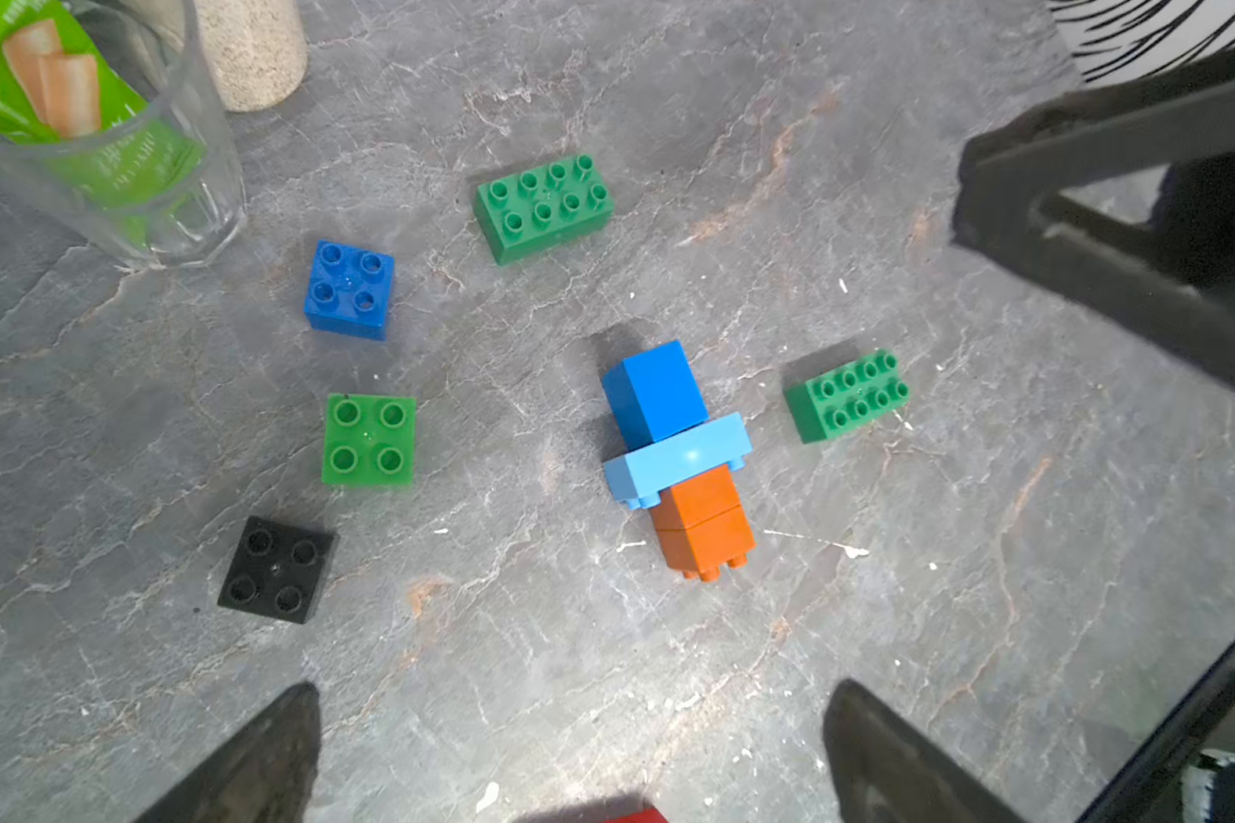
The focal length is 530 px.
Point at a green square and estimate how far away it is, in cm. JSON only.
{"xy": [367, 424], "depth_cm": 19.9}
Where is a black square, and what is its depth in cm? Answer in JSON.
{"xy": [279, 561], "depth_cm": 19.9}
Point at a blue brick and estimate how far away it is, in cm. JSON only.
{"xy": [650, 385], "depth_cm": 24.4}
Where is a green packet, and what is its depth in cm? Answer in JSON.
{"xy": [2, 58], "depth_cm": 15.7}
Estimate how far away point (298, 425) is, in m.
0.23
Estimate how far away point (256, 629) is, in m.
0.21
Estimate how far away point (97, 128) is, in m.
0.19
